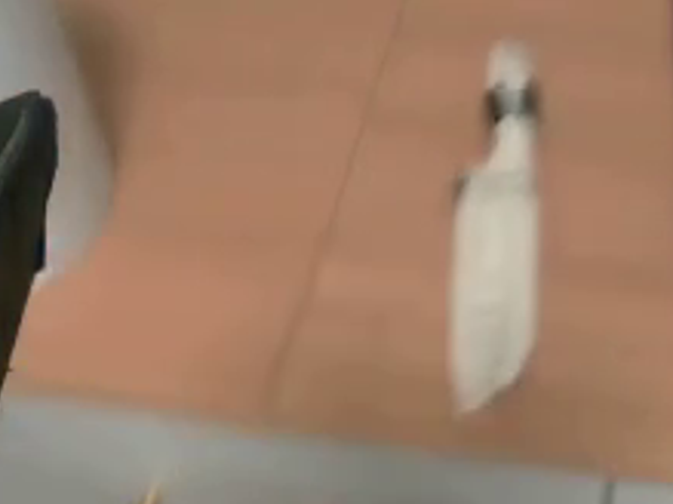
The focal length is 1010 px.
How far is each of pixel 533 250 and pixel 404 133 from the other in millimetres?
131

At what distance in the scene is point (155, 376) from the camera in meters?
0.500

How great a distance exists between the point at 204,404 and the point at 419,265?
0.134 m

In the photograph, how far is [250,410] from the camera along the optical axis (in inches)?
19.05

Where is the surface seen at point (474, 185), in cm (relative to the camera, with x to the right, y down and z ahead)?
(7.8, -3.8, 56.1)

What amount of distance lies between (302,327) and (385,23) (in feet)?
0.917

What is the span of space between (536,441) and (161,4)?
17.35 inches

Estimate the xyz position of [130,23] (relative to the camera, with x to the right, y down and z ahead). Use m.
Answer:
(-0.148, -0.166, 0.720)

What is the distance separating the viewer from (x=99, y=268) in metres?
0.550

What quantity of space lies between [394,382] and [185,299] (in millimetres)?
122

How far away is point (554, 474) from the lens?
45.3 centimetres

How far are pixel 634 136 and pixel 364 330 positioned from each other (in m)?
0.216

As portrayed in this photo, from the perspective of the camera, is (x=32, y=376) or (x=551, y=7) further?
(x=551, y=7)

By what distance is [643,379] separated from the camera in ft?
1.568

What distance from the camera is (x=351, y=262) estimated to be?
1.781 feet

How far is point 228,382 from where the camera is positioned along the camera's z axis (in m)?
0.494

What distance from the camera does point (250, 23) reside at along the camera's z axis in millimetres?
711

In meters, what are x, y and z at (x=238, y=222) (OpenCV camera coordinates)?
(-0.055, -0.017, 0.569)

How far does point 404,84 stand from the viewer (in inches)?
25.57
